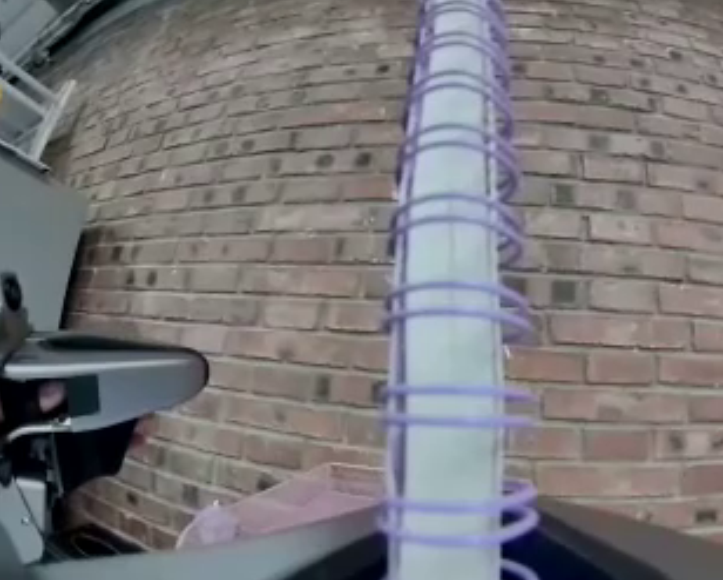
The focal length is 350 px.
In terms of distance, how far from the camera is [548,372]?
469mm

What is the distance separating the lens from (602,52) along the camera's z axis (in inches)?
22.70

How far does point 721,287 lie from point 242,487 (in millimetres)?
911

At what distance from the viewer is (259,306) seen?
0.667 meters

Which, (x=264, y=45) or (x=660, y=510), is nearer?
(x=660, y=510)

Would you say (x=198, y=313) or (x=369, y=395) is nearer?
(x=369, y=395)

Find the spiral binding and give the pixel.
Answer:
(454, 308)

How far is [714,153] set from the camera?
0.443 metres

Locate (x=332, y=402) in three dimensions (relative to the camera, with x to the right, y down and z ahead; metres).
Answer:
(-0.052, 0.181, 0.576)

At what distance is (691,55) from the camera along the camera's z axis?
1.658 feet

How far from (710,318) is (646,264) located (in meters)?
0.147

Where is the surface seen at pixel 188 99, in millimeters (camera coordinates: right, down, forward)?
(-487, -503, 925)

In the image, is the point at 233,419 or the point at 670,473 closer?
the point at 670,473

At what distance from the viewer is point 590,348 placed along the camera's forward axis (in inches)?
17.93

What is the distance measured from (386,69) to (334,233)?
396 millimetres

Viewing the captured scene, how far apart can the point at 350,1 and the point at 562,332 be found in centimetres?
98.8

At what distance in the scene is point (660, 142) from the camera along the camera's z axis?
19.21 inches

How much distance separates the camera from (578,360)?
1.498ft
